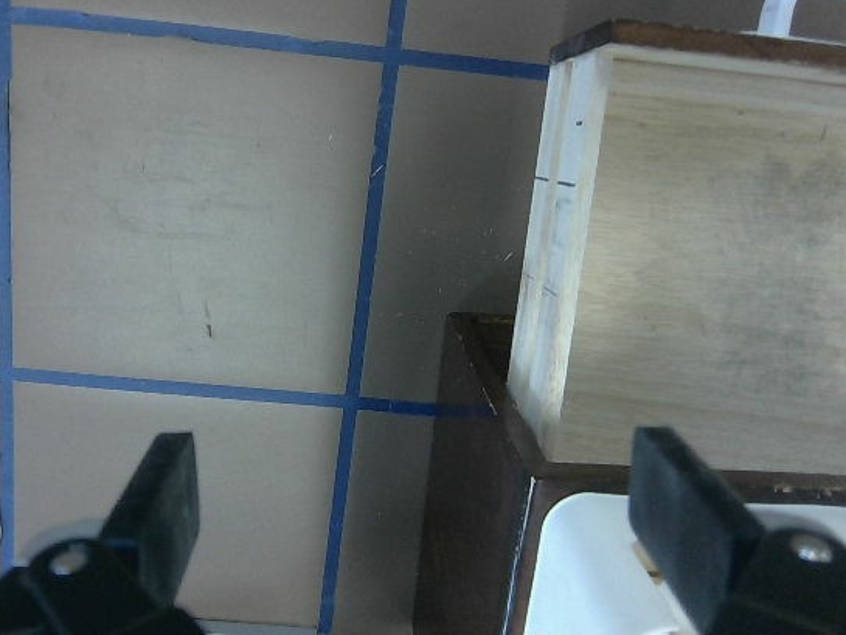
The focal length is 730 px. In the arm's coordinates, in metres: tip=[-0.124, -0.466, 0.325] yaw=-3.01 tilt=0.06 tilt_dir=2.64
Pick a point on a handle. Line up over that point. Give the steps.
Handle: pixel (781, 6)
Spot straight below the gripper: (365, 200)
Error right in the image ≈ 0.176 m
Error up in the image ≈ 0.104 m
Image right, in the arm's axes = (cos(yaw), sin(yaw)) = (cos(-3.01), sin(-3.01)) = (-0.991, -0.131)
Image up, in the arm's axes = (-sin(yaw), cos(yaw)) = (0.131, -0.991)
Move = error right × image right + error up × image up = 0.176 × (-0.991, -0.131) + 0.104 × (0.131, -0.991) = (-0.161, -0.126) m
New position = tip + move = (-0.124, -0.466) + (-0.161, -0.126) = (-0.285, -0.592) m
Length of the move = √((-0.161)² + (-0.126)²) = 0.204 m
Already lined up (within 0.02 m)? 0.204 ≥ 0.02, so no
